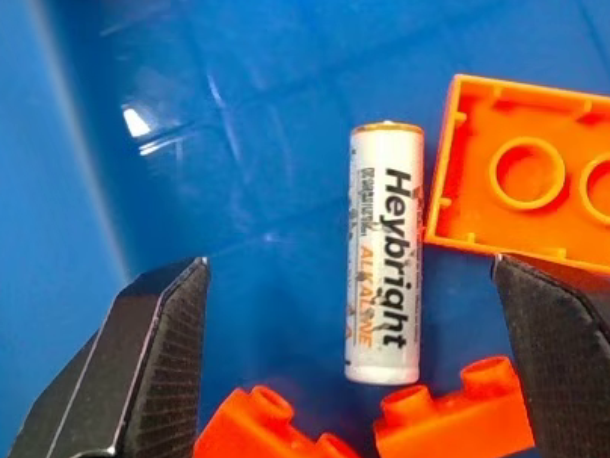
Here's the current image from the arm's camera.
How far is it from the spot at pixel (310, 242) over to the spot at pixel (420, 309), in centimeters? Format: JSON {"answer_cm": 2.7}
The spot at pixel (243, 236) and the spot at pixel (189, 37): distance, in centimeters? Format: JSON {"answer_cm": 4.7}
Depth to the spot at pixel (243, 236), please. (in centimeters) Format: JSON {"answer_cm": 13.0}
